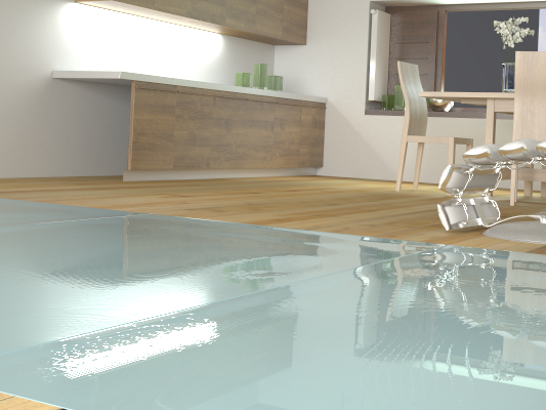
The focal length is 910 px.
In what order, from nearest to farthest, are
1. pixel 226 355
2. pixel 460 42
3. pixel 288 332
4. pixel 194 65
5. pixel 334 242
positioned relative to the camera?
1. pixel 226 355
2. pixel 288 332
3. pixel 334 242
4. pixel 194 65
5. pixel 460 42

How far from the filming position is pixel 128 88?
7549 mm

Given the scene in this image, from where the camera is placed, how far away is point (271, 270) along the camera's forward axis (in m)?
2.66

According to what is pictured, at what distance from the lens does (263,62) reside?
30.8 ft

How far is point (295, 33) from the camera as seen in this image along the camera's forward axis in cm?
915

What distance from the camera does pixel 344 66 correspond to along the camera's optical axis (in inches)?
361

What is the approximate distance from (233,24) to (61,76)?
1.99 metres

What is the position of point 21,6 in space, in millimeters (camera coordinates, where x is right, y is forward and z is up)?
(-1812, 6436, 1422)

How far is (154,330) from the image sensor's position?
180 centimetres

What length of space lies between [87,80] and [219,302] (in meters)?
5.12

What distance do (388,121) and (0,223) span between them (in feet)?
19.4

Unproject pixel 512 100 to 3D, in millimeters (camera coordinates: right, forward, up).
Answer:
(1669, 6277, 723)

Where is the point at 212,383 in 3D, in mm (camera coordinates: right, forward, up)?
(-94, 1442, -276)

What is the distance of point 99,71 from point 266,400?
17.9 ft

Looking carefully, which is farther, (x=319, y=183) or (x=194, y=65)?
(x=194, y=65)

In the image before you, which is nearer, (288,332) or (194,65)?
(288,332)

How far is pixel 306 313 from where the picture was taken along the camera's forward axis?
2.04m

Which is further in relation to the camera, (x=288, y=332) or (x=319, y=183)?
(x=319, y=183)

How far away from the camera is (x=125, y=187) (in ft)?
20.0

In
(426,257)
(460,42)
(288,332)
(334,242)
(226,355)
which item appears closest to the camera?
(226,355)

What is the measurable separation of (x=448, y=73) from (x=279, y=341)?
7.68 meters

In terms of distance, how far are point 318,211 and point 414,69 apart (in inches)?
112

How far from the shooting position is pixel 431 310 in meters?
2.15
